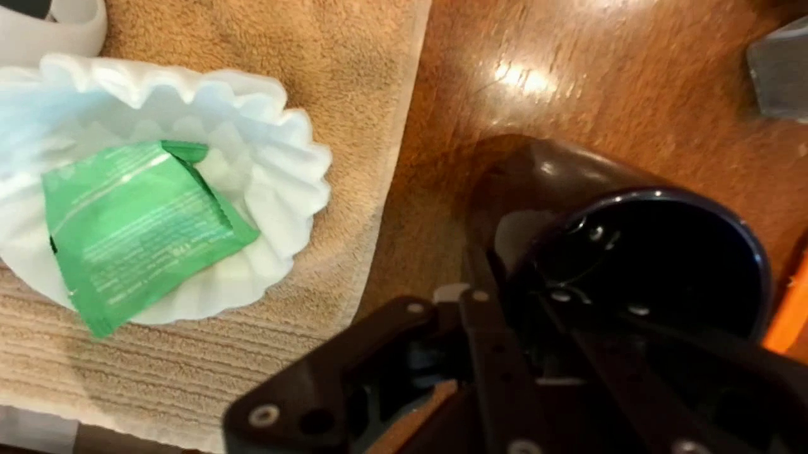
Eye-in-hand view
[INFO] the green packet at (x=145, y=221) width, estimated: 8.3 cm
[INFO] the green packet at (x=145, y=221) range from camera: 22.2 cm
